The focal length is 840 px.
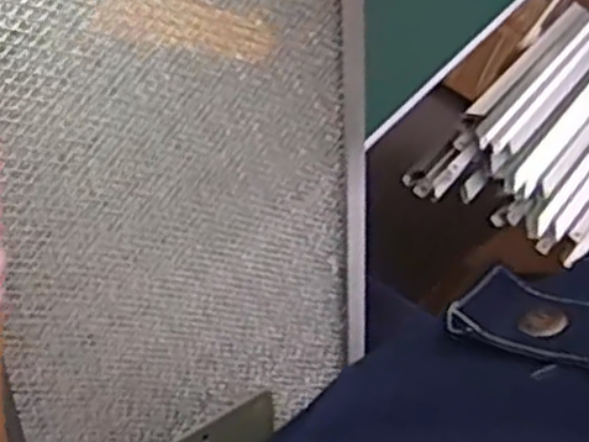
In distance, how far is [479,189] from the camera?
2.338 ft

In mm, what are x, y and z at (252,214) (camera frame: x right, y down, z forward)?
(-21, -3, 394)

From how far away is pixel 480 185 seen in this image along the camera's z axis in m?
0.711

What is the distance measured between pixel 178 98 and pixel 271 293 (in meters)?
0.133

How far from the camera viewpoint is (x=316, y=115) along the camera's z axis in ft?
1.271

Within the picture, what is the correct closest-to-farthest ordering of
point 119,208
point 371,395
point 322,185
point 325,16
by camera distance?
1. point 371,395
2. point 119,208
3. point 325,16
4. point 322,185

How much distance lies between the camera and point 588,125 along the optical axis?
680mm

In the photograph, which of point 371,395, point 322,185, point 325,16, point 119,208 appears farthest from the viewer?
point 322,185

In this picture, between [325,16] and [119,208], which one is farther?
[325,16]

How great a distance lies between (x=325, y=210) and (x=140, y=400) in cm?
12.7

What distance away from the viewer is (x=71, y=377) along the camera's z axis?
0.355 meters

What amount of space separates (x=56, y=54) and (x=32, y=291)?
0.098 metres

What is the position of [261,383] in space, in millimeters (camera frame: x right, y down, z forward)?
(-20, 83, 445)

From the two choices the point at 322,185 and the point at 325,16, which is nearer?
the point at 325,16

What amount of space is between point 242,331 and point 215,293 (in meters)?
0.032

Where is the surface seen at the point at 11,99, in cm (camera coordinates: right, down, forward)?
(-9.8, -4.2, 27.9)

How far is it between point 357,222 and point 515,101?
0.969 feet

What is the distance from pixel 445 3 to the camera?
1.765 ft

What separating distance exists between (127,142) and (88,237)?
4.2 cm

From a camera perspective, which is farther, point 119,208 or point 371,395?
point 119,208

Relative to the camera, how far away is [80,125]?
302 mm

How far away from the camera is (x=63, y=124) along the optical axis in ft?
0.977

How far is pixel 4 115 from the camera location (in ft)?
0.918
